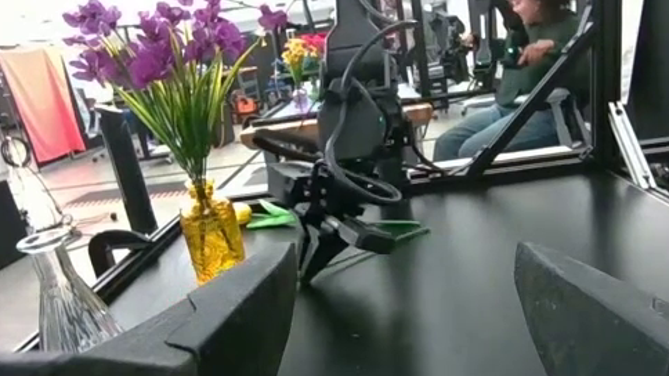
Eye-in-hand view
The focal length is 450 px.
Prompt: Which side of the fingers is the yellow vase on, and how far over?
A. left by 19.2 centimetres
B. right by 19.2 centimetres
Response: A. left by 19.2 centimetres

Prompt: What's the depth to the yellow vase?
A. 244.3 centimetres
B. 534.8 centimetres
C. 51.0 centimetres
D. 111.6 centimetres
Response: C. 51.0 centimetres

